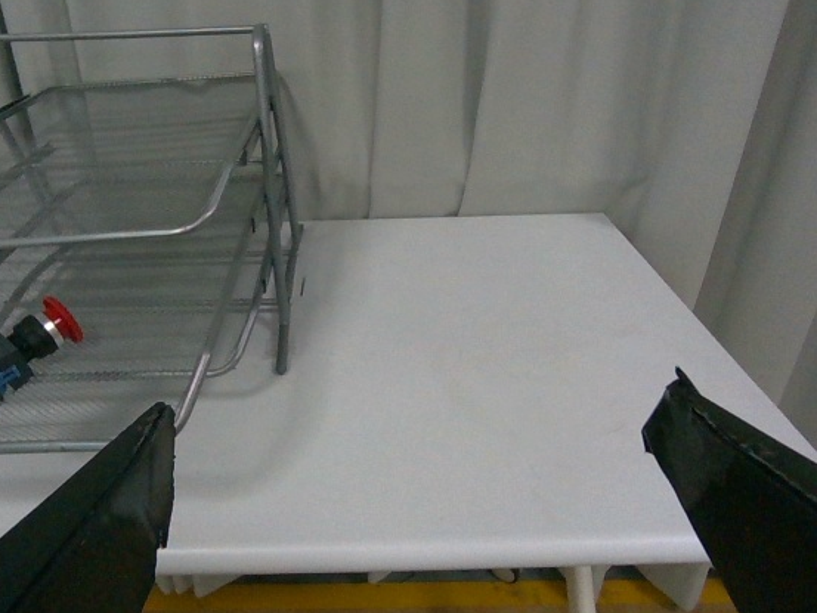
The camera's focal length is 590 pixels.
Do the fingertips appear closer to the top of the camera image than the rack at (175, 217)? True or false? false
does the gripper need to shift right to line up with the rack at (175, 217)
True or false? false
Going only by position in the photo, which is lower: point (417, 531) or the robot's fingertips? point (417, 531)
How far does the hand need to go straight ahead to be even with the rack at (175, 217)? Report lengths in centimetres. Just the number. 28.9
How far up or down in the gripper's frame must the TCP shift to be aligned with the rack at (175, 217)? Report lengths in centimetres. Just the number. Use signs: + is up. -9.8
